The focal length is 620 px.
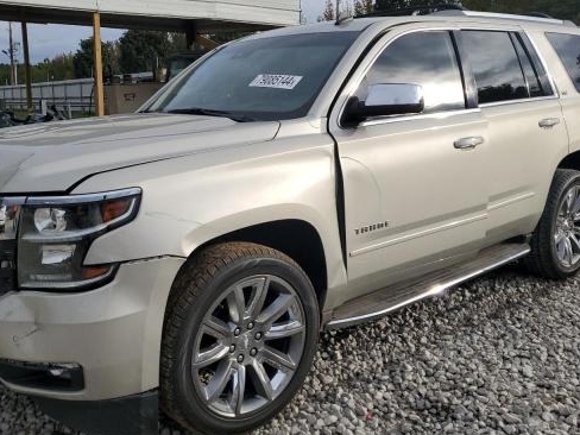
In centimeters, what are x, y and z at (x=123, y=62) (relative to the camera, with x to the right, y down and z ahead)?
(-1399, -1299, 5134)

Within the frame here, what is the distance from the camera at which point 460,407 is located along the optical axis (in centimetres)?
297

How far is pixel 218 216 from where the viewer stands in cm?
245

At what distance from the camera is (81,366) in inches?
87.7

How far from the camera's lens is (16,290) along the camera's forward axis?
2264mm

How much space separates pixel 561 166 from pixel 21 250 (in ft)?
13.0

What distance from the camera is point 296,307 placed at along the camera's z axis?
9.20ft

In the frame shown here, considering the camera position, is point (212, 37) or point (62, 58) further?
point (62, 58)

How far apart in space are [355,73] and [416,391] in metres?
1.64

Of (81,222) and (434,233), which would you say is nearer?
(81,222)

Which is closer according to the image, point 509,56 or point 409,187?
point 409,187

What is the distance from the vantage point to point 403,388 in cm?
315

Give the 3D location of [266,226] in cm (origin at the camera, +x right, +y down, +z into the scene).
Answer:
(-11, 4, 280)

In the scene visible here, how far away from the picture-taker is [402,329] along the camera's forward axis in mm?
3825

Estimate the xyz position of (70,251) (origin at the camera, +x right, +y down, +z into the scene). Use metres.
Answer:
(-0.79, 0.12, 2.22)

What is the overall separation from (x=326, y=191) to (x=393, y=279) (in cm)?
81

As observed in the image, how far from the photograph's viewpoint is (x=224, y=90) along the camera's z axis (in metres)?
3.57

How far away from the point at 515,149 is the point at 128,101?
38.7ft

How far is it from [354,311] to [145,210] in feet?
4.35

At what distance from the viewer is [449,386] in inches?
124

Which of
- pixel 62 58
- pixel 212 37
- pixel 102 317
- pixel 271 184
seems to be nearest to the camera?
pixel 102 317

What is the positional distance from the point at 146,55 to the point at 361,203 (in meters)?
50.5

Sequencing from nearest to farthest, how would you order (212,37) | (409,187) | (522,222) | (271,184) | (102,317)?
(102,317), (271,184), (409,187), (522,222), (212,37)
